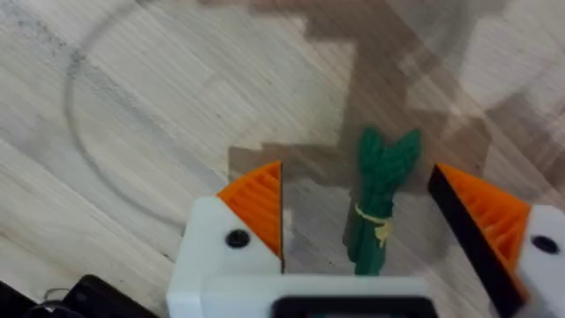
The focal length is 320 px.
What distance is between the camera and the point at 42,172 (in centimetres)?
23.3

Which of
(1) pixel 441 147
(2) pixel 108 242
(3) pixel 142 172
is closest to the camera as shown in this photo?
(1) pixel 441 147

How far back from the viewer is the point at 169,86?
7.83 inches

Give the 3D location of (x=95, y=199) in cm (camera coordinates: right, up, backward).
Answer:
(-13.6, -2.7, -23.7)

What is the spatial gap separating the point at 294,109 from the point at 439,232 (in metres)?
0.129

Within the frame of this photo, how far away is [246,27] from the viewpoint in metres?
0.181

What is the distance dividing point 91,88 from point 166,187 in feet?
0.260

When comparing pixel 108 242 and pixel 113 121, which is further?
pixel 108 242

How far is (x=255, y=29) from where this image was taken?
18.1cm

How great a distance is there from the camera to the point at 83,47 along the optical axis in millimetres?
195

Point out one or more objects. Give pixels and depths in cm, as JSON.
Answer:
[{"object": "green toy vegetable", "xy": [375, 208], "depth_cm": 19.3}]

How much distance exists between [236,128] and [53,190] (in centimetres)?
15.0

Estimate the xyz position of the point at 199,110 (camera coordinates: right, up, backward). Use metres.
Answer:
(-0.051, 0.032, -0.203)

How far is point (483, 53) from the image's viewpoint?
0.570ft

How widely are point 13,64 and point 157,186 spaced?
0.117 meters

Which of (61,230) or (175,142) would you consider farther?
(61,230)

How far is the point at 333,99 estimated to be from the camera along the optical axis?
19.1 centimetres

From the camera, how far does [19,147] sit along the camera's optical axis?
22.7 centimetres
